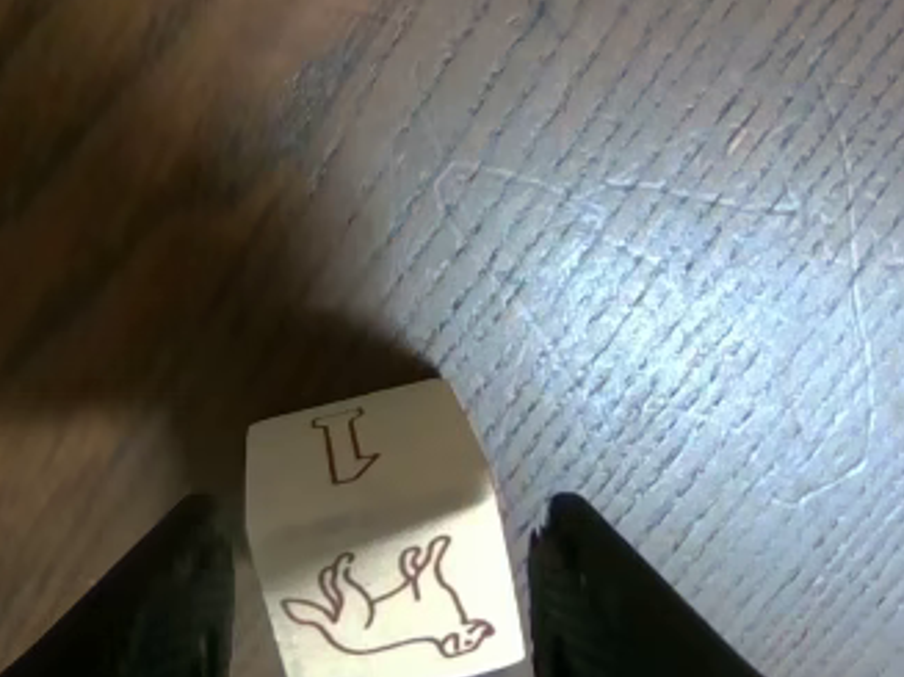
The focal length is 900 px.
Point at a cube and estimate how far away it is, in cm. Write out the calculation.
Pixel: (371, 493)
Endpoints: (257, 577), (498, 517)
Apparent span = sqrt((498 - 257)^2 + (577 - 517)^2) = 248 px
Actual span ≈ 2.8 cm
Distance from the camera = focal length * actual span / apparent span = 900 * 2.8 / 248 = 10.2 cm
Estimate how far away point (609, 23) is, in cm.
12.4
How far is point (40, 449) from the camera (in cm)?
12.9
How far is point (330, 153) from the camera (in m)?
0.123
